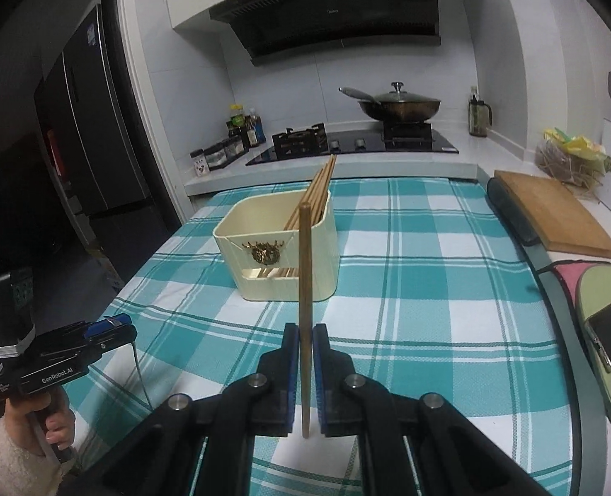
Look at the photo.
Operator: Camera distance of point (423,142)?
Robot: 30.5 in
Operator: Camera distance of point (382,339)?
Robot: 11.5 in
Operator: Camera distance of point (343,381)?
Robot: 3.0 in
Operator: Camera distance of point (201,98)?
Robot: 37.4 in
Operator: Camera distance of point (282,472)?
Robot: 7.0 in
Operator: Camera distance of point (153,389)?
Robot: 10.8 in
